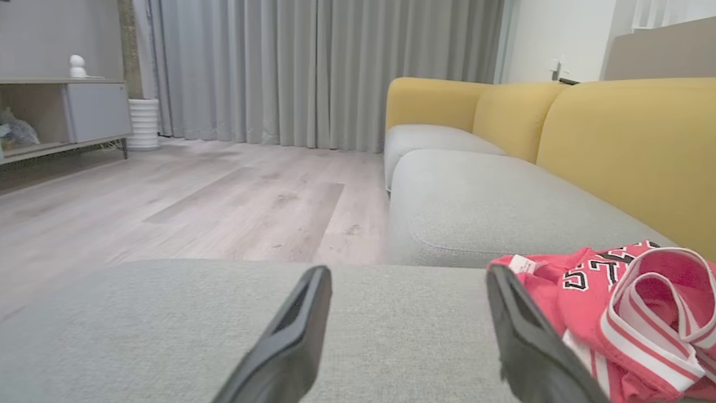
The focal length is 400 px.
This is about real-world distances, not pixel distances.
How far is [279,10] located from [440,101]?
1.676 meters

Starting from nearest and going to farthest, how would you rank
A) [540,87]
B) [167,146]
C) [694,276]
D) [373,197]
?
1. [694,276]
2. [540,87]
3. [373,197]
4. [167,146]

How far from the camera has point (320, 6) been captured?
354.8cm

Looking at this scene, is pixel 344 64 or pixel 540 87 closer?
pixel 540 87

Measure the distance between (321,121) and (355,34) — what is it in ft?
2.603

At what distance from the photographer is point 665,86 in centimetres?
97.1

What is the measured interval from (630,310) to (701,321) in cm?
5.1

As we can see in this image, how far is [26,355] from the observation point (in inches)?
12.23

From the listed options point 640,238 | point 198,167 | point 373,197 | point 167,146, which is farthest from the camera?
point 167,146

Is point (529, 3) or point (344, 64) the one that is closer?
point (529, 3)

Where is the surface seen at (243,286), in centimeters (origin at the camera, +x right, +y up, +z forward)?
(-11.4, -8.6, 40.8)

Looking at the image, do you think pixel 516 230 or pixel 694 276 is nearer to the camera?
pixel 694 276

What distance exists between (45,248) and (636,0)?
8.113 feet

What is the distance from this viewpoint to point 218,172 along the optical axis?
2608mm

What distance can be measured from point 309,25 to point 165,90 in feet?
4.502

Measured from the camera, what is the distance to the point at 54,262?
132.0 centimetres

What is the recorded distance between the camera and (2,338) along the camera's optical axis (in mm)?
336

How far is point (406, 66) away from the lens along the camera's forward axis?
3.630 m

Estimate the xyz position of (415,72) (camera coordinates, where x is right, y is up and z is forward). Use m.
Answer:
(0.517, 1.139, 3.634)

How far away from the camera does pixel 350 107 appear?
3741 mm

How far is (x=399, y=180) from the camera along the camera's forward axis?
4.167 feet

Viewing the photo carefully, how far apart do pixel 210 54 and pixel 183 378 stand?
3.847 metres

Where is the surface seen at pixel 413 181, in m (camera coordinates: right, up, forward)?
(0.154, 0.055, 1.112)
